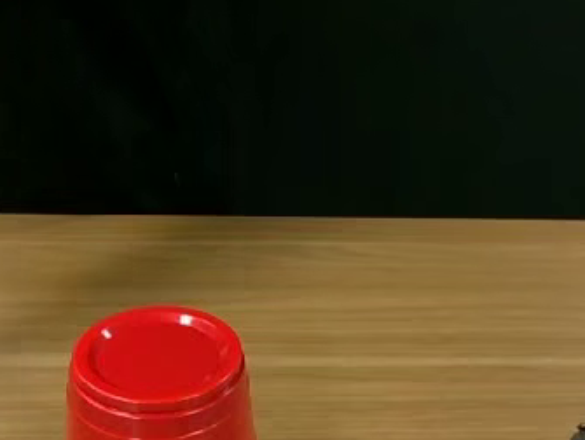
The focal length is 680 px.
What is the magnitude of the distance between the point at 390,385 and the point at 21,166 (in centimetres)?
42.8

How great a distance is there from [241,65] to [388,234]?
23.9 centimetres

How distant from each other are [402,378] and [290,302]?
0.109m

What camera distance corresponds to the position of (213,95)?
69.8 centimetres

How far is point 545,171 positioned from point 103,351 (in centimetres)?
75.9

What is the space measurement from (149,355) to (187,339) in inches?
0.63

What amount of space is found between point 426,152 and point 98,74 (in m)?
0.399

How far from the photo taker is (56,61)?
61.8 cm

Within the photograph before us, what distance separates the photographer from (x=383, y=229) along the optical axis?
0.629 m

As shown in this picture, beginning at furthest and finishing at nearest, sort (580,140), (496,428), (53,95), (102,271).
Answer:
(580,140) → (53,95) → (102,271) → (496,428)

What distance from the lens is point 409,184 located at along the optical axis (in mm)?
838

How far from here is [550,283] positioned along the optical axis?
549mm

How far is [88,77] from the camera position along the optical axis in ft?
2.070

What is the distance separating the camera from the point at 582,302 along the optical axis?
0.525 m

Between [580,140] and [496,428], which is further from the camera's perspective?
[580,140]

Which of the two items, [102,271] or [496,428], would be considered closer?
[496,428]

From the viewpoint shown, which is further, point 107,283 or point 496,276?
point 496,276

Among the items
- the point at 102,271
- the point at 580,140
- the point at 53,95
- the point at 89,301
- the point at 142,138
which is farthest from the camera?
the point at 580,140

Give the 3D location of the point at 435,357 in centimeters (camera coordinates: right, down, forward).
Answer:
(9.2, 8.9, 45.0)

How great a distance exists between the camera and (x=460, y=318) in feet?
1.619

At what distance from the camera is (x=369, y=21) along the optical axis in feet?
2.437

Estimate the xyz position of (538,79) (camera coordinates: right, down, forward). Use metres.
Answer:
(0.291, -0.167, 0.829)

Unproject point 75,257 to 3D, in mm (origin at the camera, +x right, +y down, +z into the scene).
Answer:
(-179, 31, 548)
